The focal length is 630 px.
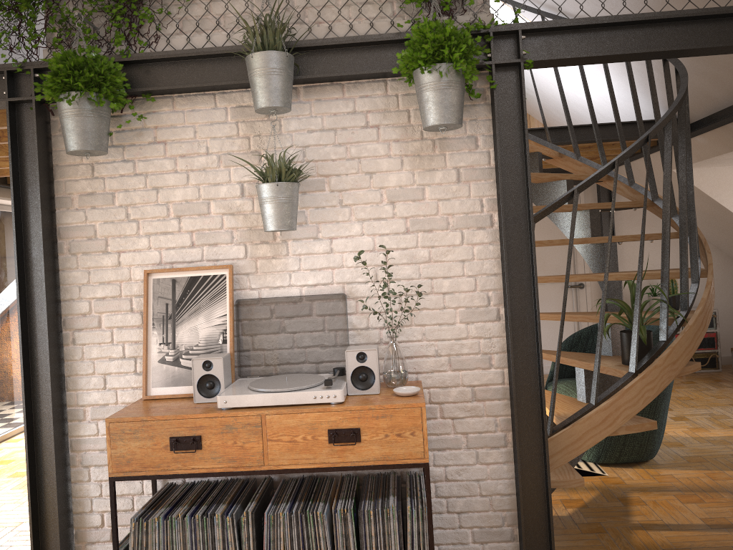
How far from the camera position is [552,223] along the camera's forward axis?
7.54 m

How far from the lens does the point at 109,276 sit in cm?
298

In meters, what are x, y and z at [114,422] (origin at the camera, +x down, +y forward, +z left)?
(0.69, 2.50, 0.99)

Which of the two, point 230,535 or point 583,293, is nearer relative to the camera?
point 230,535

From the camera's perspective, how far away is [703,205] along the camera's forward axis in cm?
655

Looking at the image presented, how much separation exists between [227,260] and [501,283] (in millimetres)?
1264

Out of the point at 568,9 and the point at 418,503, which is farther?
the point at 568,9

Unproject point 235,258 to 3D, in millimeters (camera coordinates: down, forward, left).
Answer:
(50, 2946, 607)

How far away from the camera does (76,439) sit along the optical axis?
298 cm

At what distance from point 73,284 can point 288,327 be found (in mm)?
1045

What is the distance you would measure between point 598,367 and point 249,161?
6.29ft

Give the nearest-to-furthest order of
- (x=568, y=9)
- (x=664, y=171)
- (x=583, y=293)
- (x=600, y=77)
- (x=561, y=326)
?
(x=561, y=326)
(x=664, y=171)
(x=568, y=9)
(x=600, y=77)
(x=583, y=293)

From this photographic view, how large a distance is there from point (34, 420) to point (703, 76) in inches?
182

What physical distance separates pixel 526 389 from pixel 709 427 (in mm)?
3122

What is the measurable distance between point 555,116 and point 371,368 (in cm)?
522

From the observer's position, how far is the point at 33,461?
2928mm

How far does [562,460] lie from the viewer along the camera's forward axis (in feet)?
9.75

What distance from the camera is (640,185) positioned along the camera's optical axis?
4.51m

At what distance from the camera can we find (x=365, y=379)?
2.65 metres

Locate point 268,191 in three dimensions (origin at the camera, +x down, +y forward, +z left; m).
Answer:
(-0.24, 2.68, 0.42)

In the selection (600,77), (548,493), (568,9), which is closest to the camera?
(548,493)

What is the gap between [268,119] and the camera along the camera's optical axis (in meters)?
2.95

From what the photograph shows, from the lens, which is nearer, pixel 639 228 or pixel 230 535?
pixel 230 535
